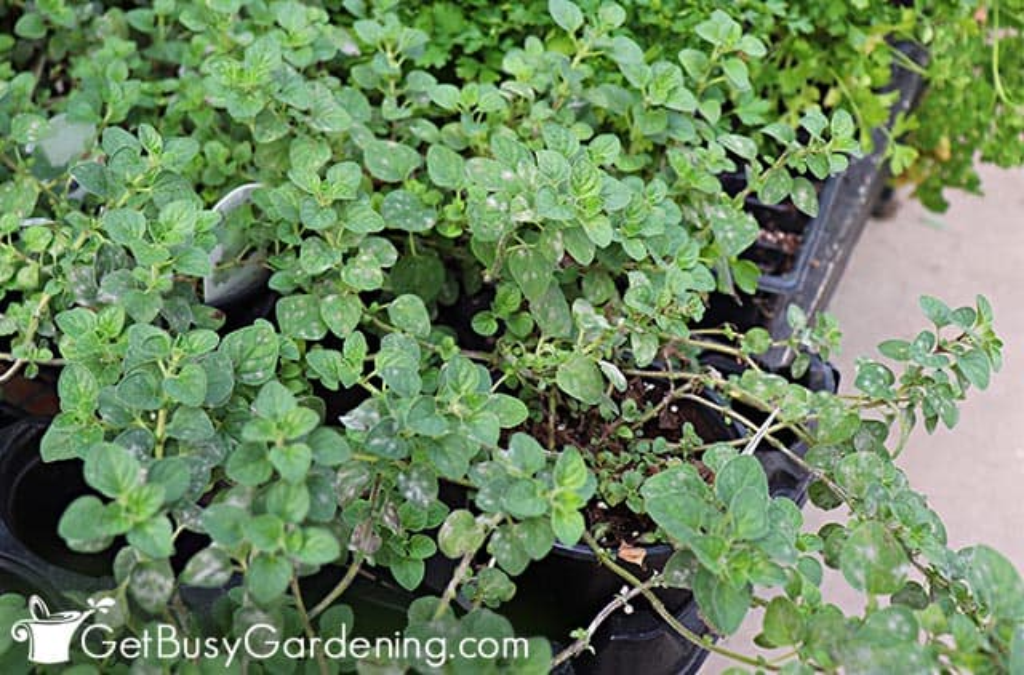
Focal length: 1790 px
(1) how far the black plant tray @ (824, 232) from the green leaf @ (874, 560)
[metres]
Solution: It comes to 0.372 metres.
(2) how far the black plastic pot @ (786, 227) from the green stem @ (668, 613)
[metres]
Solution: It comes to 0.352 metres.
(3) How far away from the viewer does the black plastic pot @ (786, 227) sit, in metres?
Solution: It's about 0.960 metres away.
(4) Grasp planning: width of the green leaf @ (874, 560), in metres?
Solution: Close to 0.022 metres.
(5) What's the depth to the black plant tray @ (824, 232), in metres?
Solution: About 0.959 metres from the camera.
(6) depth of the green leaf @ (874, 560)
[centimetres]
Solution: Somewhere near 61.5 centimetres.
